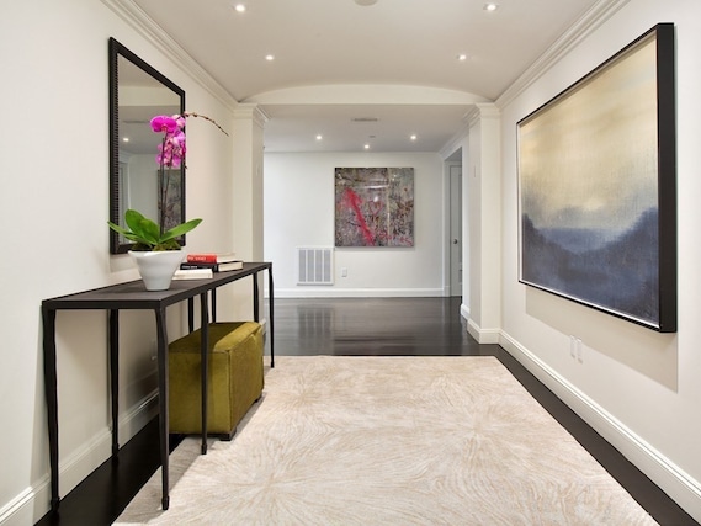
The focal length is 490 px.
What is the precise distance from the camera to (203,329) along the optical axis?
2340 millimetres

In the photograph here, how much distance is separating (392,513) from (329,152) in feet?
21.9

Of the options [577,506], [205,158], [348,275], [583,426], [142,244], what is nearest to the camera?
[577,506]

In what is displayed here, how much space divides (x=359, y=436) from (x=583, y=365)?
1.36 metres

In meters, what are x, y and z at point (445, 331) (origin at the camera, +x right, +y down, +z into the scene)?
(1.04, 0.75, 5.32)

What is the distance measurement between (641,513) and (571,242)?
58.4 inches

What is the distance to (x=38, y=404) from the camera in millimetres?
1896

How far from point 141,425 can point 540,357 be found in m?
2.68

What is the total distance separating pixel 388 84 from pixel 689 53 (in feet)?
9.12

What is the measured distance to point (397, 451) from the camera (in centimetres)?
236

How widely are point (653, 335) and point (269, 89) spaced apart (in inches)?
141

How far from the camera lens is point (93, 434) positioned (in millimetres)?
2298

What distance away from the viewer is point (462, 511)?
1.83 m

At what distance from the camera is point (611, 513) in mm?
1793

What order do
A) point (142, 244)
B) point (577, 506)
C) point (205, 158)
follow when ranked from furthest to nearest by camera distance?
1. point (205, 158)
2. point (142, 244)
3. point (577, 506)

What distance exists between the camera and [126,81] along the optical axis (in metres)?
2.55

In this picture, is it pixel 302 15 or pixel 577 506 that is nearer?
pixel 577 506

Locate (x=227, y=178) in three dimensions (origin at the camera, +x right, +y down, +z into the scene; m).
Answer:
(-1.11, -0.77, 4.44)

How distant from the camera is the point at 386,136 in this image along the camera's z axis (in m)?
6.38

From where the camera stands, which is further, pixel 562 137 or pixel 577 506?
pixel 562 137

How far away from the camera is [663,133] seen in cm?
191

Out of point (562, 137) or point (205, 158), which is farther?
point (205, 158)

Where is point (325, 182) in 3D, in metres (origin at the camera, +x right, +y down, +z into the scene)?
(-0.40, -1.31, 8.03)
